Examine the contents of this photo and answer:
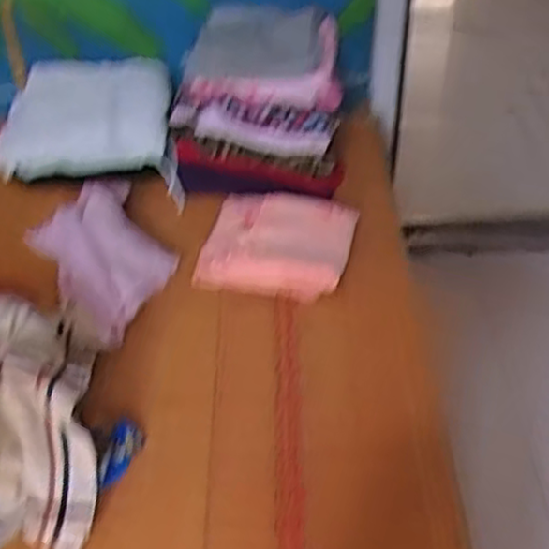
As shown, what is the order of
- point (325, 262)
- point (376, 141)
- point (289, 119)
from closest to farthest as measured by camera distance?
point (325, 262) < point (289, 119) < point (376, 141)

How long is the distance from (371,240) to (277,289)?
6.82 inches

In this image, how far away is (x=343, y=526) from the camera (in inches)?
28.01

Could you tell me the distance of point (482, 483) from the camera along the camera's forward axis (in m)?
1.294

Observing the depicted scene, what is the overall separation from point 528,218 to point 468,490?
33.03 inches

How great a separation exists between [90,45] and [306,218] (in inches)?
17.61

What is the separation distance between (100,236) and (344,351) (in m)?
0.364

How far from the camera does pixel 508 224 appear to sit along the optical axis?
6.041 feet

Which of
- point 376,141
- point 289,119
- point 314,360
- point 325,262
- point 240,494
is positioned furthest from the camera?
point 376,141

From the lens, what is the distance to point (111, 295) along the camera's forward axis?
0.893m

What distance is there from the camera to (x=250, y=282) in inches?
36.37

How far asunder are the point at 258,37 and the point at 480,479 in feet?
2.804

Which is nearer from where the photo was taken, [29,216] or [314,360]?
[314,360]

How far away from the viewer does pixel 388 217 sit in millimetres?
1098

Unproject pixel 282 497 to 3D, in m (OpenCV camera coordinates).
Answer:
(0.008, 0.221, 0.713)

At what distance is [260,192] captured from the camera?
42.42 inches

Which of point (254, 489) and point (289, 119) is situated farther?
point (289, 119)

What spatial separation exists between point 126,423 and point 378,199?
541 millimetres

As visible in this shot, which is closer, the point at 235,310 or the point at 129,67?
the point at 235,310

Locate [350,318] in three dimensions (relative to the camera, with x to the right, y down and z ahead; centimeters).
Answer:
(9.1, 5.2, 86.0)

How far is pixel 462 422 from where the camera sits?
1.360m

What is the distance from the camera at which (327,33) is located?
40.95 inches

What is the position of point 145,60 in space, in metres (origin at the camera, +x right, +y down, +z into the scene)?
(-0.193, -0.321, 1.108)
